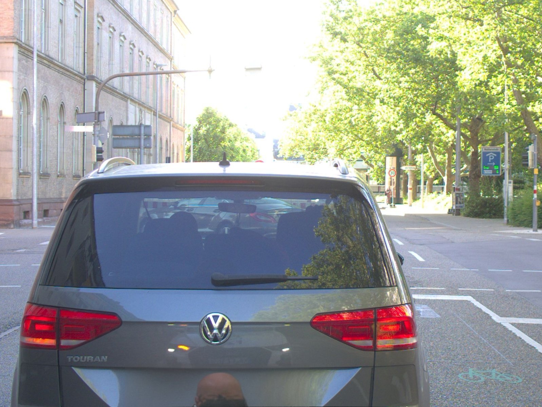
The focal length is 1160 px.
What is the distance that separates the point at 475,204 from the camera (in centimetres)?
6200

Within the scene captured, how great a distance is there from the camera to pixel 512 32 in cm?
4339

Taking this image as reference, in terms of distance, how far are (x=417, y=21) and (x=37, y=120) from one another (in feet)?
82.4

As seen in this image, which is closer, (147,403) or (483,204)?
(147,403)

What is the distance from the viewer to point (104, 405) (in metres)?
4.42

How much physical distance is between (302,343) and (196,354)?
0.40m

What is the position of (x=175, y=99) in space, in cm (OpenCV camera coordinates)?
(-622, -676, 7603)

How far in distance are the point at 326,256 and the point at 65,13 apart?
132 feet

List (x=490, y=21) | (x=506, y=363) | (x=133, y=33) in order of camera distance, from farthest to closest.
(x=133, y=33)
(x=490, y=21)
(x=506, y=363)

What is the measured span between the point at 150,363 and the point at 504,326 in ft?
29.9

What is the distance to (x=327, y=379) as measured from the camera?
4.40 m

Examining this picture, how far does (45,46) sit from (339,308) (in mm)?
37015

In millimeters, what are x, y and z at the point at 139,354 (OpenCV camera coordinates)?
(-494, 565, 4368)

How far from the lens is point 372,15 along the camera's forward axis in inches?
2548

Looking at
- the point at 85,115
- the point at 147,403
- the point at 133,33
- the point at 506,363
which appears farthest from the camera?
the point at 133,33

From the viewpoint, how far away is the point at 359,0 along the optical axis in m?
62.9

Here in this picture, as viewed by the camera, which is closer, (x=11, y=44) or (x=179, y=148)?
(x=11, y=44)

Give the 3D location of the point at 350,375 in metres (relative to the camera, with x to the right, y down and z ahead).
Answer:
(0.30, 0.65, 4.40)

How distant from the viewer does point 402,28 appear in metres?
58.5

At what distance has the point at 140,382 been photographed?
4.39m

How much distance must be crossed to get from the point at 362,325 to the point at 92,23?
45875mm

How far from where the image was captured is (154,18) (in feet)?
214

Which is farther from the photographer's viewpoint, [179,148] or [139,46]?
[179,148]
